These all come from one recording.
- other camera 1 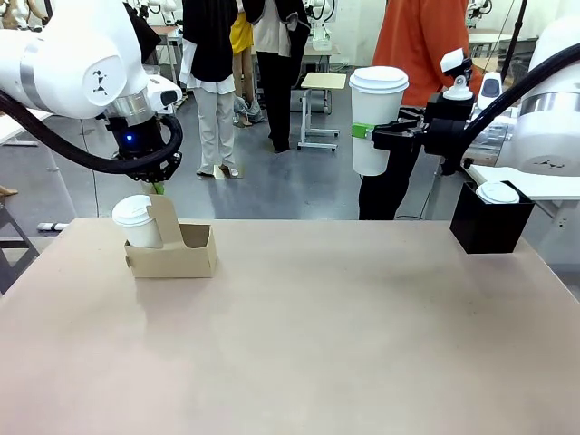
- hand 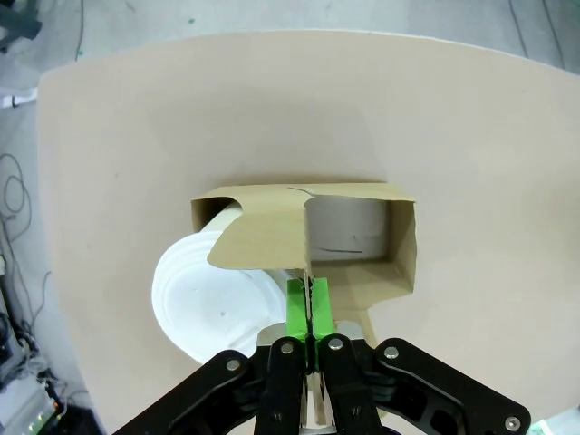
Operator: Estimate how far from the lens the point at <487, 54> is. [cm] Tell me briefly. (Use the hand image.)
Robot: About 30.4 centimetres.
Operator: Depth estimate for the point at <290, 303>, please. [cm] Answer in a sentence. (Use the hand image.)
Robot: The depth is 13.6 centimetres.
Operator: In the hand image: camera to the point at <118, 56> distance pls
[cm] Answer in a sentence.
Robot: The depth is 31.6 centimetres.
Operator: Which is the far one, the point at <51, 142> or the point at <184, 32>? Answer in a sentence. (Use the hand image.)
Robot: The farther one is the point at <184, 32>.
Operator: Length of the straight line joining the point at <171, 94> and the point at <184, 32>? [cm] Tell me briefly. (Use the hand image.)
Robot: ~105.2 centimetres
